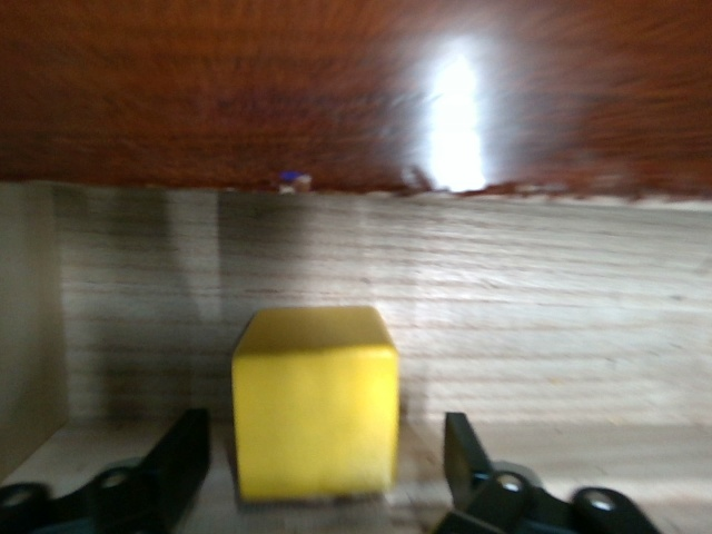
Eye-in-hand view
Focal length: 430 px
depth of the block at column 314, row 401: 12.9 cm
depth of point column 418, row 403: 18.5 cm
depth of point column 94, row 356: 17.1 cm
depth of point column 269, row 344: 13.4 cm
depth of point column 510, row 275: 18.2 cm
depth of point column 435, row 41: 8.1 cm
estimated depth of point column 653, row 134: 8.8 cm
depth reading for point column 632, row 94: 8.6 cm
